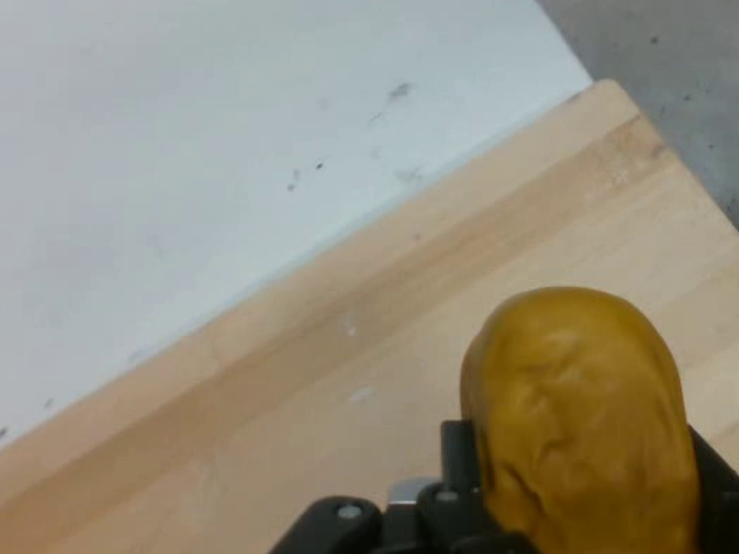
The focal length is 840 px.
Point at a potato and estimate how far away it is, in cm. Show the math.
Location: (582, 432)
Edge pixels: (481, 468), (688, 428)
Size in pixels = sqrt((688 - 481)^2 + (468 - 428)^2) = 211 px
Actual size: about 3.9 cm
Distance from the camera = focal length * actual size / size in pixels = 840 * 3.9 / 211 = 15.5 cm
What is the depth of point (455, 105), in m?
0.369
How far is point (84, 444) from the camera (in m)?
0.325
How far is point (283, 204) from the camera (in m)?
0.360
